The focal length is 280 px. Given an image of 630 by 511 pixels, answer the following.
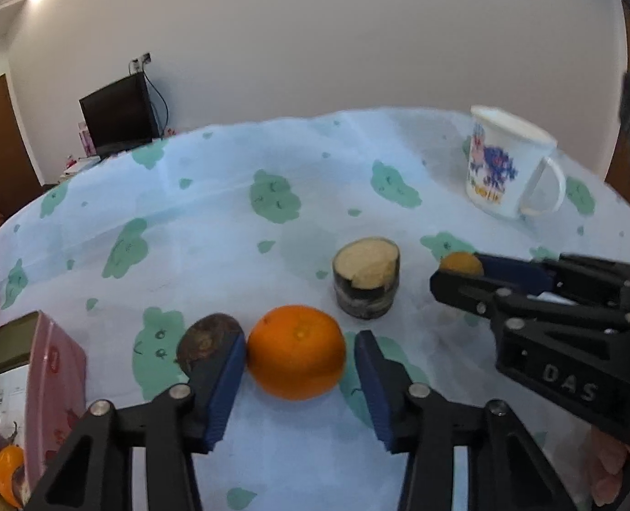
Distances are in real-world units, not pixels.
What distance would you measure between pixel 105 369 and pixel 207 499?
0.105 meters

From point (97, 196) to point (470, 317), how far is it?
34.5 centimetres

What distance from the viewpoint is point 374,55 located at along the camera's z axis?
2.933 ft

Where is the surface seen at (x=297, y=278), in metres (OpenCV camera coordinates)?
(-0.012, 0.015, 0.188)

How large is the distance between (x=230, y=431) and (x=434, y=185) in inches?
11.48

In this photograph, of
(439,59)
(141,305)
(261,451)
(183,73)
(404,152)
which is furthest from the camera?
(183,73)

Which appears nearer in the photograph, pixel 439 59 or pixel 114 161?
pixel 114 161

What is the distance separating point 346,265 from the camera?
0.147 metres

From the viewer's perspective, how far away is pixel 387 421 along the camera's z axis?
0.067 meters

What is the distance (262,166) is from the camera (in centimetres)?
26.2

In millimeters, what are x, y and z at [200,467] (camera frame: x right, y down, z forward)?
(-53, 100, 95)

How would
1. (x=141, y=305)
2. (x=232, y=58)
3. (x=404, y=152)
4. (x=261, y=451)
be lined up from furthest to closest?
(x=232, y=58) → (x=404, y=152) → (x=141, y=305) → (x=261, y=451)

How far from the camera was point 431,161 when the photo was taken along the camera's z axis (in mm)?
293

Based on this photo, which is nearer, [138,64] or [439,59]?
[439,59]

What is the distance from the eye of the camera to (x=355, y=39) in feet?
2.852

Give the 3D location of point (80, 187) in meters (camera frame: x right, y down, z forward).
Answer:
(-0.252, -0.078, 0.217)

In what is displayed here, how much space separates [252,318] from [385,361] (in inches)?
3.71

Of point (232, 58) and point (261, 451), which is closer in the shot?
point (261, 451)

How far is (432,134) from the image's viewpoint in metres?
0.301

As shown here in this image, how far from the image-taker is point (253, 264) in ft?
0.647

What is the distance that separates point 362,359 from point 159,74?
176.4 cm

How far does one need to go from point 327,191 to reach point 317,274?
0.105m

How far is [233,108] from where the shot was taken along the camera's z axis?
1.229m
